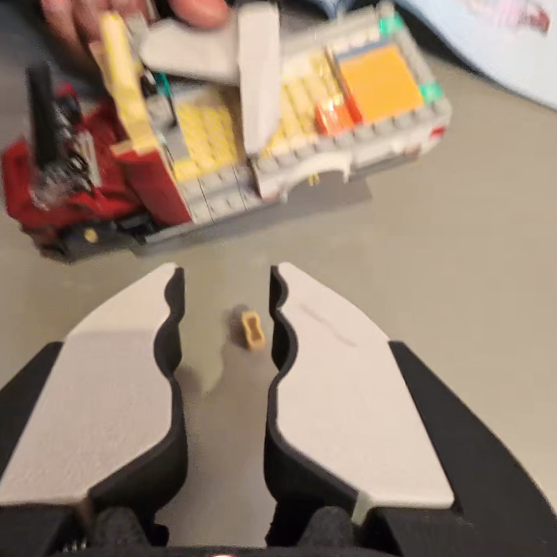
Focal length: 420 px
Input: Roughly how much farther back than point x=98, y=227 is point x=320, y=14? In centimeters, please.
Output: 13.1
Input: What is the depth value of point x=223, y=109? In centimeters, please.
Output: 18.7
Input: Point x=433, y=351 nearer to the lens than point x=208, y=517?
Output: No
